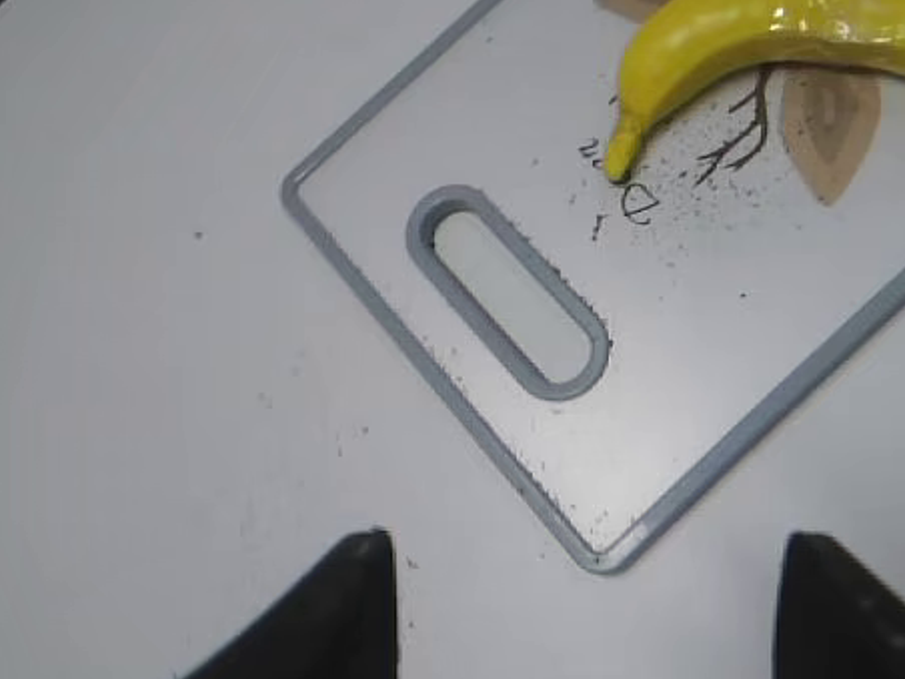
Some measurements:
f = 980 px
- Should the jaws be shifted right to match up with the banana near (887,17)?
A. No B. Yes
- B
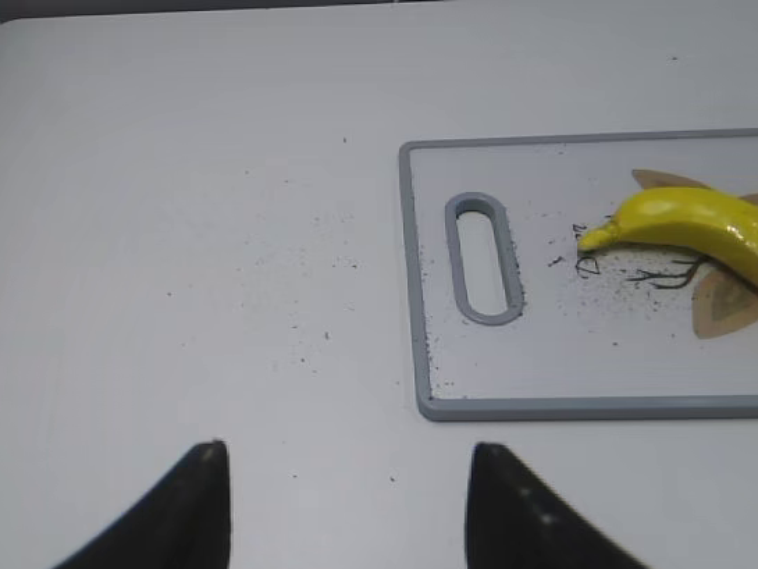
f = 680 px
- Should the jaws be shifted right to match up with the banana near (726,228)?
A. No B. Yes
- B
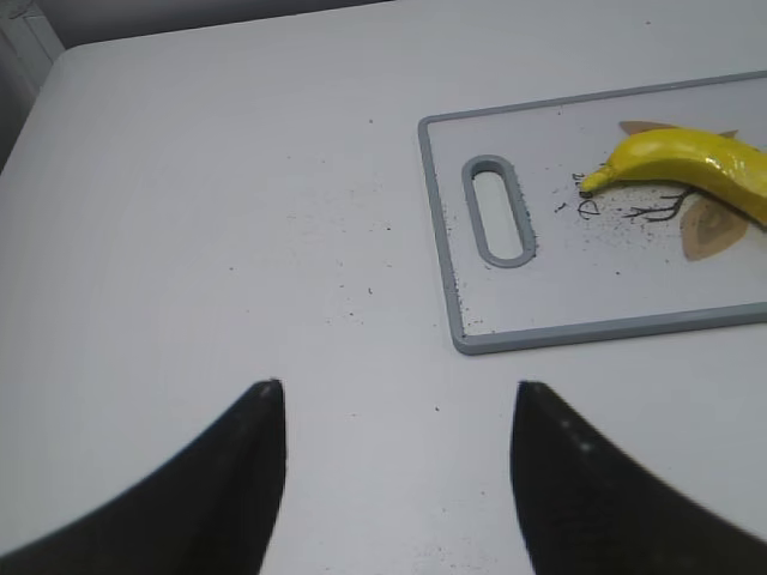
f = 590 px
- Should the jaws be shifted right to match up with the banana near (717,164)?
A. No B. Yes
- B
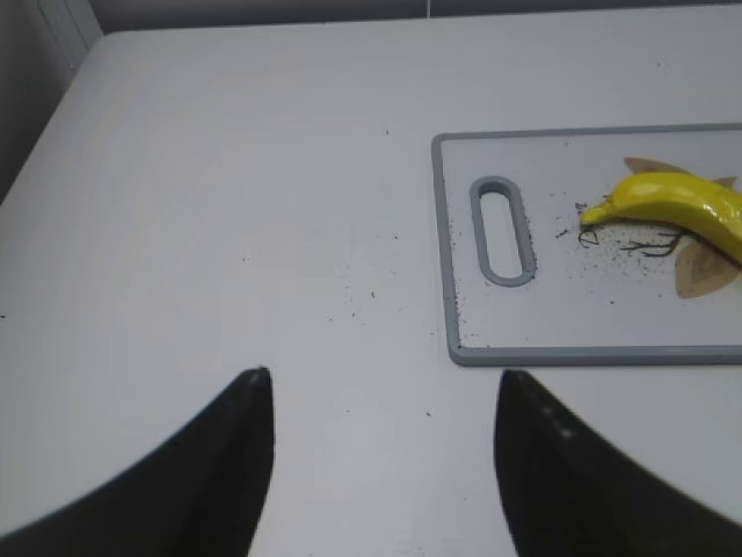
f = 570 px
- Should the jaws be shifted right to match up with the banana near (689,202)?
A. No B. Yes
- B
